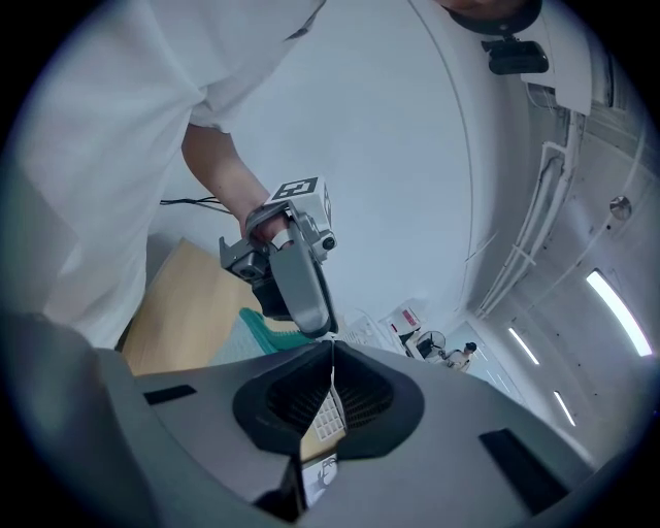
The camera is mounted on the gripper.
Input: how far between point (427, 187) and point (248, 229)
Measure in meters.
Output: 1.014
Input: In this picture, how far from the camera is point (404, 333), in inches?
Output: 60.7
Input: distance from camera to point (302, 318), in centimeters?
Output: 11.6
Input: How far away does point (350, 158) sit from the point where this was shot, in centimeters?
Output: 57.8
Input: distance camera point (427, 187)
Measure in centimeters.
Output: 79.3
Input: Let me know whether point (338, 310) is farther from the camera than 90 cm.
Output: Yep.
